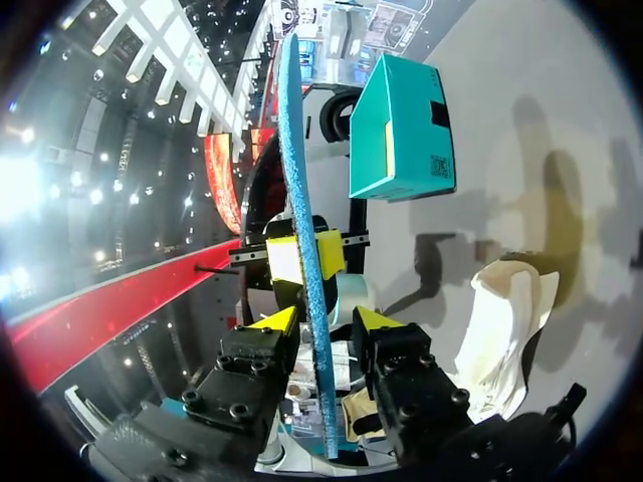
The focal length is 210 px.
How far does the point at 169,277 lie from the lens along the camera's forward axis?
468.9 cm

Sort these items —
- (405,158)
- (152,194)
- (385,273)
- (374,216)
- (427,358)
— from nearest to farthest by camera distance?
(427,358)
(405,158)
(385,273)
(374,216)
(152,194)

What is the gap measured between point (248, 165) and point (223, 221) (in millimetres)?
1911

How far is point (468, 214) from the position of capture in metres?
0.321

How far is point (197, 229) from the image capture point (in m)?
5.765

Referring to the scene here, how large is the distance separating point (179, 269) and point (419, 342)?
665.7 cm

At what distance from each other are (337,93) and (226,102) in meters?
5.362

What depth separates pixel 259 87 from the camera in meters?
5.899

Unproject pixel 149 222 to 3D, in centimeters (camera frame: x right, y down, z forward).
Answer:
(-458.8, -23.9, 412.2)

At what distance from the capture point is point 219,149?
5704 mm

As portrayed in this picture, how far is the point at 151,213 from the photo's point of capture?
4.156 metres

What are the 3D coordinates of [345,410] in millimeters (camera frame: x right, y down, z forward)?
(192, 1816, 1595)

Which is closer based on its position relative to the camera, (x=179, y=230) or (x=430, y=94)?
(x=430, y=94)

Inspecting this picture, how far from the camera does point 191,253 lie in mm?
5560

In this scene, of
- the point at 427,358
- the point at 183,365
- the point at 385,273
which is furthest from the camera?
the point at 183,365

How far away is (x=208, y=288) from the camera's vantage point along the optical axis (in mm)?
5710

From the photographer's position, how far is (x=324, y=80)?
16.622ft

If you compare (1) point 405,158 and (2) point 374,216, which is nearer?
(1) point 405,158

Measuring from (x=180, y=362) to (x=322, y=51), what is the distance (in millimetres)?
10436

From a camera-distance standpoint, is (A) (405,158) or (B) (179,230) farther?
(B) (179,230)

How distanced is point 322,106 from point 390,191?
2588 mm

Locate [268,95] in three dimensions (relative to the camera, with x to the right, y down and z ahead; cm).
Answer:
(-191.7, -453.5, 590.2)

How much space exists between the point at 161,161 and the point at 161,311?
412.7 cm
